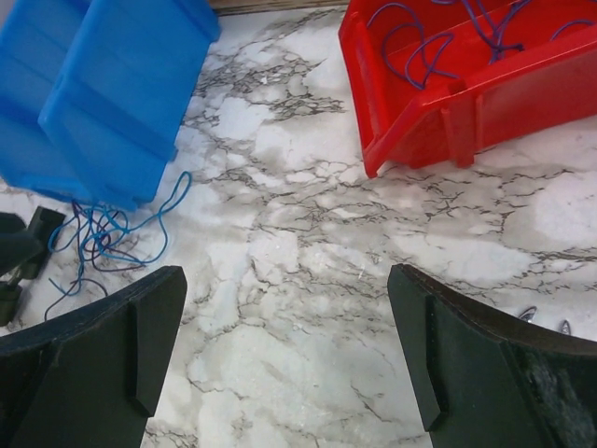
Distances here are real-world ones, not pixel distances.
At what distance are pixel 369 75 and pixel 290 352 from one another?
0.182 m

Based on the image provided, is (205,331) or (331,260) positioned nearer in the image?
(331,260)

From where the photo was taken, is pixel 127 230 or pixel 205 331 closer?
pixel 205 331

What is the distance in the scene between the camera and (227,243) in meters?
0.288

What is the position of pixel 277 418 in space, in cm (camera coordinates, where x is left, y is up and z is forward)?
(1.5, -12.1, 22.9)

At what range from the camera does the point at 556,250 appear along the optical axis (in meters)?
0.193

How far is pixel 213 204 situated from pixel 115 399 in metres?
0.223

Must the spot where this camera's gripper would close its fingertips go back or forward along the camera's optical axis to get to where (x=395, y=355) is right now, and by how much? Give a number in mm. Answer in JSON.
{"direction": "forward", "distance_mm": 62}

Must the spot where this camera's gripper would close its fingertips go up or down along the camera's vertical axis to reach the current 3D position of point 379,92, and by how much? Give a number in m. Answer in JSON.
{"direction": "up", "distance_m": 0.099}

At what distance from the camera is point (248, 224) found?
11.21 inches

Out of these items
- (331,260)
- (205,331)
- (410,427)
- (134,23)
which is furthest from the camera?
(134,23)

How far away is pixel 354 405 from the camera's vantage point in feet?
0.697

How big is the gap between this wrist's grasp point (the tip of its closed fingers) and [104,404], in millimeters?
78

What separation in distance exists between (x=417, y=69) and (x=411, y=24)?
0.097 feet

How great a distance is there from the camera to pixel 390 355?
21.2 cm

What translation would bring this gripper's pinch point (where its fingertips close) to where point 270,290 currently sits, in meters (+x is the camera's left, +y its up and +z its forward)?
(0.016, -0.026, 0.110)

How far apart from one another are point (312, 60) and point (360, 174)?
120mm

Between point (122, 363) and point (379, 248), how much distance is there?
17.0 cm

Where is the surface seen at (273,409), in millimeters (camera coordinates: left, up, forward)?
(17, -117, 232)

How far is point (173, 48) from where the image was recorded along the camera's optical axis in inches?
13.08

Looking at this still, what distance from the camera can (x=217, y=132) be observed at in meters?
0.331

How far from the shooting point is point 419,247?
0.224 meters

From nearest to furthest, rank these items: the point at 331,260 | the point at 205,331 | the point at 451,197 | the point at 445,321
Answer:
the point at 445,321 → the point at 451,197 → the point at 331,260 → the point at 205,331

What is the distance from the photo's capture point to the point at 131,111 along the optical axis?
30.2cm

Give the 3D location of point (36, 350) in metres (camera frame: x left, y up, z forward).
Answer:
(0.049, -0.023, 0.067)

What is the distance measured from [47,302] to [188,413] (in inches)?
8.36
